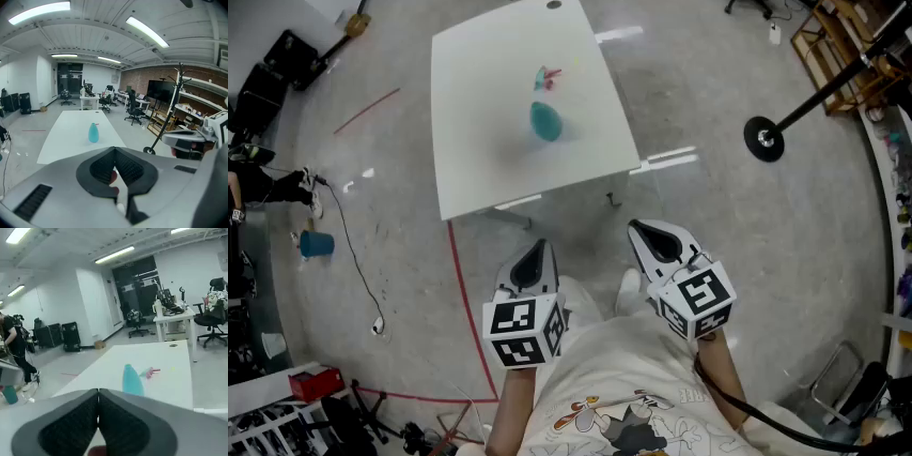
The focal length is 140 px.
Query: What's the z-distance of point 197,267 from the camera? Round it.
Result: 400 cm
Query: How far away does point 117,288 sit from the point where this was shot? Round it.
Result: 501 cm
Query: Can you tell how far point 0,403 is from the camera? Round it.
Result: 178 cm
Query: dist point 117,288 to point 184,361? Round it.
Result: 483 cm
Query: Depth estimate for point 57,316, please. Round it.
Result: 412 cm
